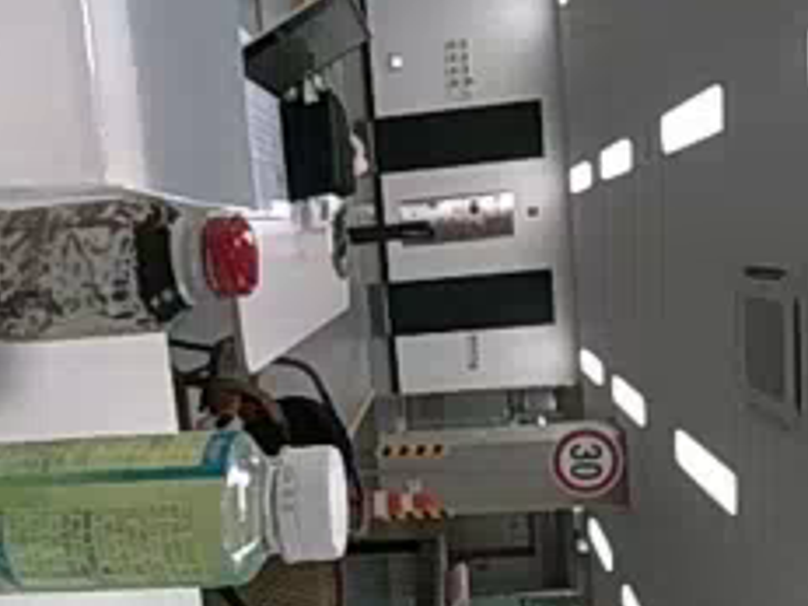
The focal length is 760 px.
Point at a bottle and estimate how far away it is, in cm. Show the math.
Position in the image: (162, 513)
Opposite edges: (88, 439), (93, 590)
Apparent size = sqrt((93 - 88)^2 + (590 - 439)^2) = 151 px
Real size: about 5.2 cm
Distance = focal length * real size / apparent size = 760 * 5.2 / 151 = 26.2 cm
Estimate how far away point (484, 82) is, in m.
6.627
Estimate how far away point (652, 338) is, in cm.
550.9
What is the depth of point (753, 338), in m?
3.957
